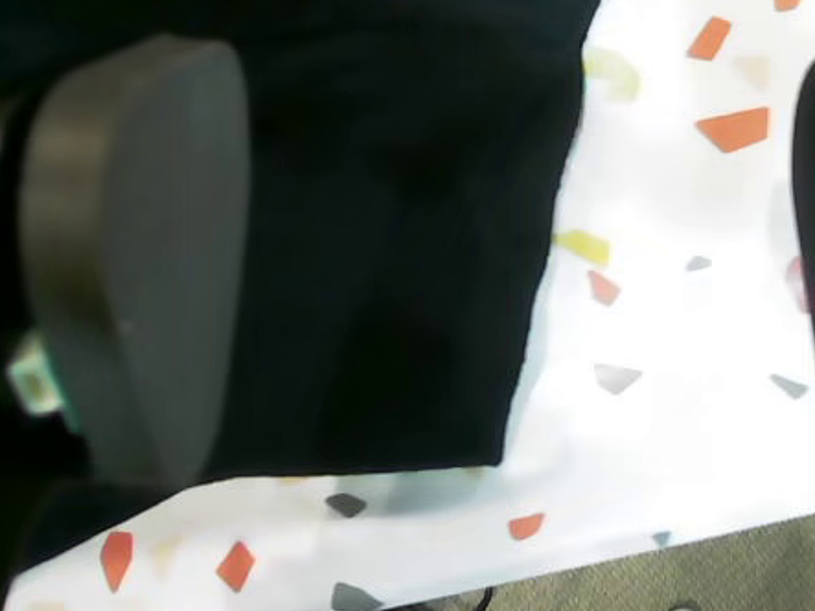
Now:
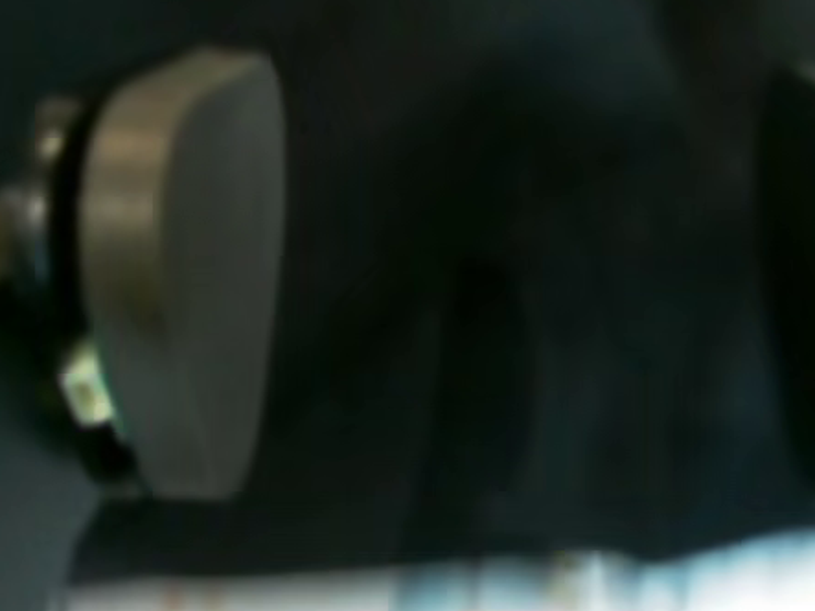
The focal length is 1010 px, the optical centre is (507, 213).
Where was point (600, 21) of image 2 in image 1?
out of view
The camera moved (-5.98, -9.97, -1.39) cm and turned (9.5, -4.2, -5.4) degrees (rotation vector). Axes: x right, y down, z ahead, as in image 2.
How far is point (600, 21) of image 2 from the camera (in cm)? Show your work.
In image 1: out of view, so can't triangulate
Depth by eye ≈ 18.8 cm
